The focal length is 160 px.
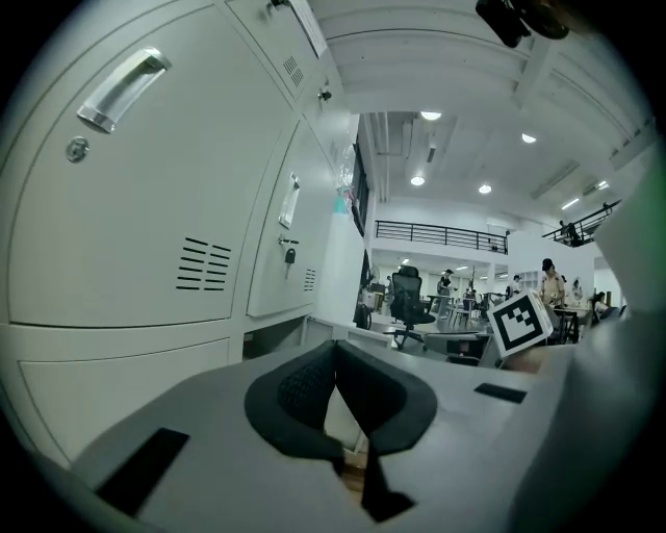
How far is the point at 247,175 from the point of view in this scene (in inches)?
7.99

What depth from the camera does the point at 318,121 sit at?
0.358 m

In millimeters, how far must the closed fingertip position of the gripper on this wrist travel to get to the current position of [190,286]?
186

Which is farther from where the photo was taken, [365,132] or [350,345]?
[365,132]

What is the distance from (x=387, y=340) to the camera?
0.368m

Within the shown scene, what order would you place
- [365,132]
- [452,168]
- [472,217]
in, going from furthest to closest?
[472,217] > [452,168] > [365,132]

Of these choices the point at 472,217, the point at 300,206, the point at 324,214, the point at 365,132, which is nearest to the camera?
the point at 300,206

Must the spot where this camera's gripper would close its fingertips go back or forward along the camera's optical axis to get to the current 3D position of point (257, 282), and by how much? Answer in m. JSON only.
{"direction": "forward", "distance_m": 0.139}

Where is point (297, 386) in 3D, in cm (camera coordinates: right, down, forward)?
(-1.8, 6.1, 6.6)

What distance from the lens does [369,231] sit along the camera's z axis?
5.597 meters

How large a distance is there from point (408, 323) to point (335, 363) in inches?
90.11

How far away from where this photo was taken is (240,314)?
22.9cm

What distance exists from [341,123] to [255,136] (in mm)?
538

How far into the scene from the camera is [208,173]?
14.7 centimetres

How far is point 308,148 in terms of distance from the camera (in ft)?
1.111

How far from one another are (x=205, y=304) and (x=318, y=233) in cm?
35.3

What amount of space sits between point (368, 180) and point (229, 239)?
5.924 metres

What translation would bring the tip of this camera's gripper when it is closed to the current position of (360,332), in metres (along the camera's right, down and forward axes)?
(0.063, 0.126, 0.289)

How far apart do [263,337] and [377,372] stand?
0.599 m

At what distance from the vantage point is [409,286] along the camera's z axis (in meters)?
2.292

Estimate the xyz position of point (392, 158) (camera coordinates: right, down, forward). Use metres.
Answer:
(1.950, -3.545, 4.442)

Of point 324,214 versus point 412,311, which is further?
point 412,311

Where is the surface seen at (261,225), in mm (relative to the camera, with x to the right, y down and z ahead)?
(-124, -69, 252)

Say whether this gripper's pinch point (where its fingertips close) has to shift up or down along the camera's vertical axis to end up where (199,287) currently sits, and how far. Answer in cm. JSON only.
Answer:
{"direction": "up", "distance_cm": 2.6}

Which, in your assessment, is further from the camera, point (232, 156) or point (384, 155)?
point (384, 155)

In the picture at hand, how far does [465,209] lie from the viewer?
16.363ft

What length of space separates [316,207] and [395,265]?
6.103 metres
